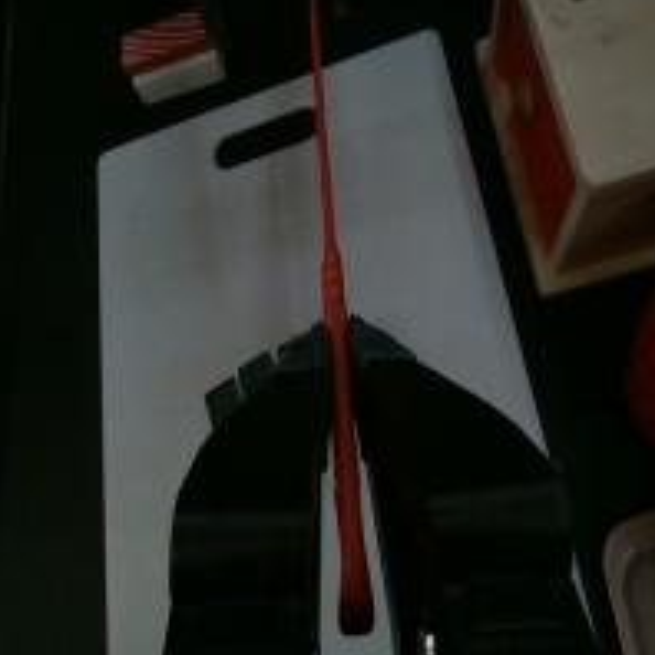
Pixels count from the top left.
### which of the surface at [200, 435] and the surface at [203, 623] does the camera see from farther away
the surface at [200, 435]

### Camera distance of the surface at [140, 524]?
approx. 336 millimeters

### For the surface at [514, 226] and the surface at [342, 332], whose distance to the camera is larger?
the surface at [514, 226]

### Of the surface at [213, 382] and the surface at [600, 491], which lies nearer to the camera?
the surface at [600, 491]

### Give the 3D distance separating the surface at [514, 226] and the surface at [200, 435].
approx. 232 millimeters

